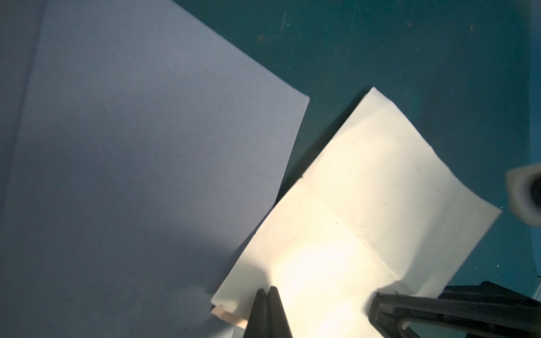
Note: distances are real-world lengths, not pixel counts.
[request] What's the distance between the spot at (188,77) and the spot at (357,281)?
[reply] 5.4in.
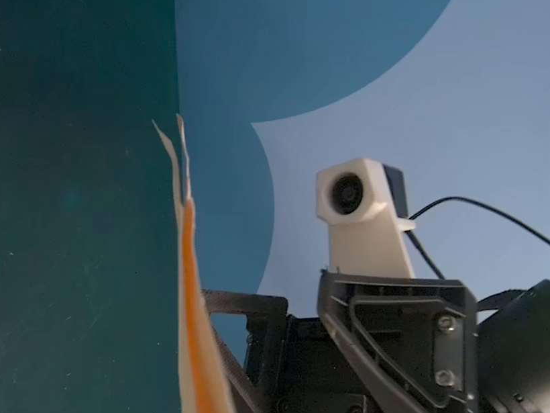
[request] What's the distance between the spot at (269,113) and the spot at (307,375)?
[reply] 14.1in.
